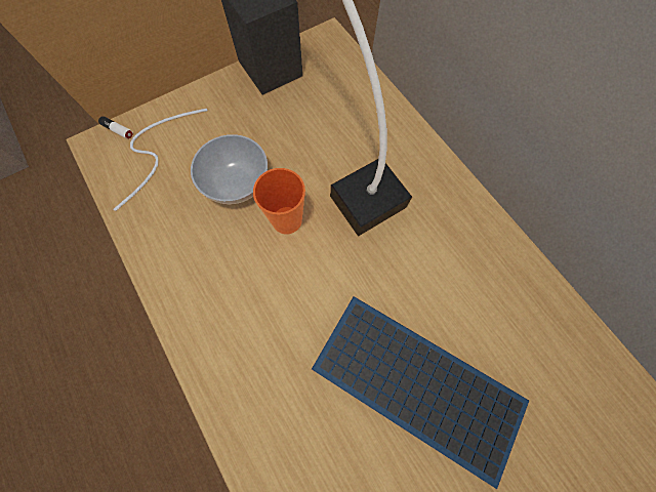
Q: What's the distance from my viewpoint to the battery located at [115, 127] (m)? Digits only.
A: 0.620
Q: What's the distance from my viewpoint to the cup located at [281, 198] (m)? Digits only.
A: 0.560
Q: What's the distance from my viewpoint to the keyboard located at [423, 390] (m)? Digits only.
A: 0.483
Q: What's the distance from my viewpoint to the spot at [369, 450] (m)? Digits only.
A: 0.472
